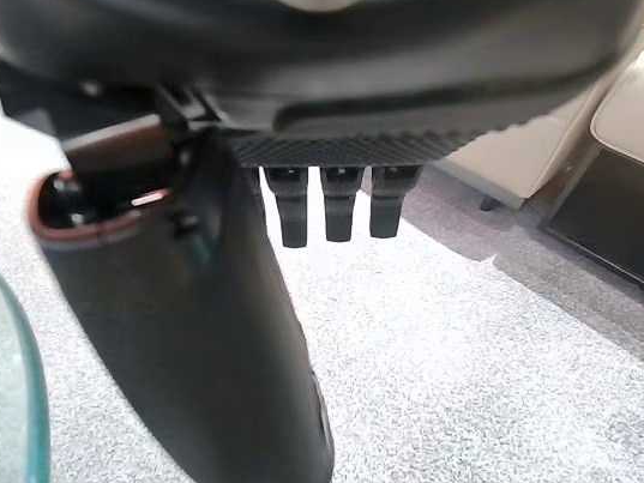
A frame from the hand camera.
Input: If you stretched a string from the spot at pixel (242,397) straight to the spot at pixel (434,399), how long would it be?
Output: Straight line: 46.5 cm.
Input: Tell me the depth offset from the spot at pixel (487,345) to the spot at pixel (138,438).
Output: Around -10.1 cm, I think.
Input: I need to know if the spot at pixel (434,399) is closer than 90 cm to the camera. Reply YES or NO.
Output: YES
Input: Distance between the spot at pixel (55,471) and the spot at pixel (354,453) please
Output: I'd say 36.0 cm.
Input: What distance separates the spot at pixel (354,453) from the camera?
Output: About 42.1 cm from the camera.
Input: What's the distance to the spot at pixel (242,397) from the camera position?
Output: I'd say 7.4 cm.
